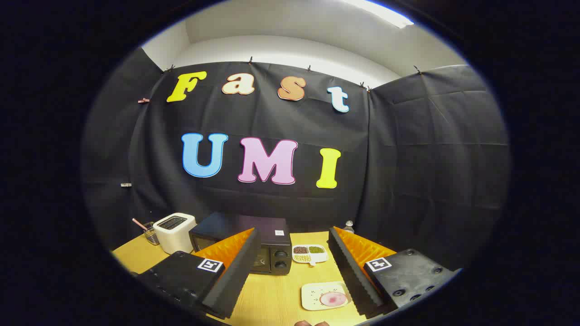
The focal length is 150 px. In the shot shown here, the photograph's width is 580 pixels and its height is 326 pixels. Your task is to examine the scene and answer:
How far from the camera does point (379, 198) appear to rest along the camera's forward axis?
37.76 inches

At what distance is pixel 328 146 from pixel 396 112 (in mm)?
618

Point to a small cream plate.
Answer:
(317, 297)

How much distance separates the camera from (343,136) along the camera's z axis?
1.044 metres

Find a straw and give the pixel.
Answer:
[138, 223]

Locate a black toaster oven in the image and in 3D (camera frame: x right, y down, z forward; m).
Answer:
(267, 246), at (-0.075, 0.252, 0.360)

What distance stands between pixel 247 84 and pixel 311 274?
1.284 metres

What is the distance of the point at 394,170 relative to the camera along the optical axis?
0.860 meters

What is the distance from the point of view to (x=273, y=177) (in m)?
0.911

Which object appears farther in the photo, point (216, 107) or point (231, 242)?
point (216, 107)

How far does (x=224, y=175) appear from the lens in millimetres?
834

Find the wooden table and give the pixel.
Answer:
(276, 294)

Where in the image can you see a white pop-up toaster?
(174, 232)

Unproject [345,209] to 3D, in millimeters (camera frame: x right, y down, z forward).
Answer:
(395, 356, 1056)

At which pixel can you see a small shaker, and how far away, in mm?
[348,225], 570 mm

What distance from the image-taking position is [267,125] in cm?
90.1

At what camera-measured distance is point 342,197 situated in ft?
3.429

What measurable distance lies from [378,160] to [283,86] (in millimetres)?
948

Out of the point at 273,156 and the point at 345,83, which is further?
the point at 345,83

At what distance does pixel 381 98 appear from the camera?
0.941 metres

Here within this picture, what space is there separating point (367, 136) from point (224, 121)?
3.553 ft

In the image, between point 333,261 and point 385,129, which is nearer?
point 333,261

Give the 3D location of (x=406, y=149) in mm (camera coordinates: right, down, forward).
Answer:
(747, -148, 776)
